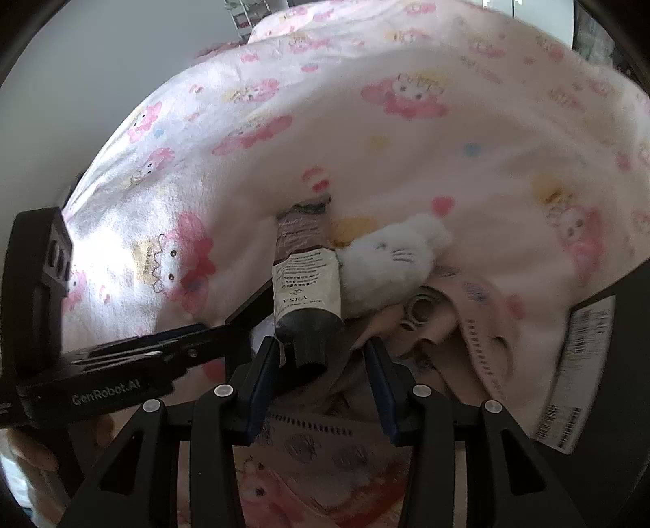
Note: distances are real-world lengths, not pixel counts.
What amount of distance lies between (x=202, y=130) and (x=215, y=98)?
0.090m

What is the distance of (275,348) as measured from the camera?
0.349ft

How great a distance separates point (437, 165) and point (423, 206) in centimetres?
4.5

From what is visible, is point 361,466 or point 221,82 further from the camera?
point 221,82

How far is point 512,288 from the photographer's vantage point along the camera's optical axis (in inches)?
4.97

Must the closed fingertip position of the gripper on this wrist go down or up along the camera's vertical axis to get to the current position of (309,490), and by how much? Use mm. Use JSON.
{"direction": "down", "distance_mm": 91}

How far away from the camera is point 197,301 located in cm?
17.4

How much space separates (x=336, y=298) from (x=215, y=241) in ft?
0.413

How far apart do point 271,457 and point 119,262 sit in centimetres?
23.3

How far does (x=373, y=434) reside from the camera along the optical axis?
0.113 m

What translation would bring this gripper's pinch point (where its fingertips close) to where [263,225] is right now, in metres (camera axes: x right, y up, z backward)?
(-0.046, 0.076, -0.057)

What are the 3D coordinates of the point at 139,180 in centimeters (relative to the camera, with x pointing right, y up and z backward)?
(-24.0, 12.5, -24.8)

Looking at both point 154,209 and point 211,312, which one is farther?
point 154,209

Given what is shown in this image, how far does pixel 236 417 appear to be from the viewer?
6.8 cm

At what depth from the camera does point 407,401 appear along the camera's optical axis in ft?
0.240

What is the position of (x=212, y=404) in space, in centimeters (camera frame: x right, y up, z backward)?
(-3.5, -4.1, -6.8)

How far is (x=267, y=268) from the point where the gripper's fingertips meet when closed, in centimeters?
7.3

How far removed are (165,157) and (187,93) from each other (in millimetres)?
150

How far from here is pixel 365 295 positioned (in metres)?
0.117

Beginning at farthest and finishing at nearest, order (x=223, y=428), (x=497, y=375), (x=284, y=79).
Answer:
(x=284, y=79)
(x=497, y=375)
(x=223, y=428)

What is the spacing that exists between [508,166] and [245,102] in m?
0.336

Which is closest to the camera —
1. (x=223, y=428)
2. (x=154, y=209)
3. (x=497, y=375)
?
(x=223, y=428)

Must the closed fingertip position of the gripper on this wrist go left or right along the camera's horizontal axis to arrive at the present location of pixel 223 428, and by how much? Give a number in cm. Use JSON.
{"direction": "left", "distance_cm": 3.1}

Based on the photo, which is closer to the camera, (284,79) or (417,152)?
(417,152)

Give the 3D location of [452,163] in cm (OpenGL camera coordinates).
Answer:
(10.5, 9.0, -16.7)

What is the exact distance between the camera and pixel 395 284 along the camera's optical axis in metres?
0.114

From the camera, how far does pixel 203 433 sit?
0.055 meters
